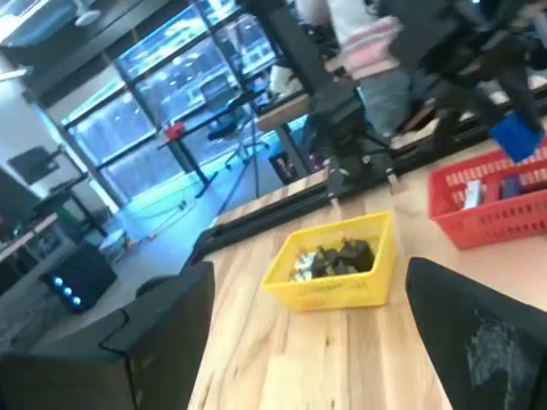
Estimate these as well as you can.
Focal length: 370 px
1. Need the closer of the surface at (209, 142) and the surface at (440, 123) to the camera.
The surface at (440, 123).
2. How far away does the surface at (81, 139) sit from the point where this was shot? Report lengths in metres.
4.78 meters.
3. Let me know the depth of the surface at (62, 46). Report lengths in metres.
4.35 meters.
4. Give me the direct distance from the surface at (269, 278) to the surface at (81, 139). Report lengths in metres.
5.05 meters.
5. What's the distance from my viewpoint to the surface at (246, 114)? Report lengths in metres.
4.51 meters.
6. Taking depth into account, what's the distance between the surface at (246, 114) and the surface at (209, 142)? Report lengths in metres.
0.61 meters.
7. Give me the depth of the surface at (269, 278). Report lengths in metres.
0.47 meters.
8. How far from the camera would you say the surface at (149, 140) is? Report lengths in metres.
4.74 meters.
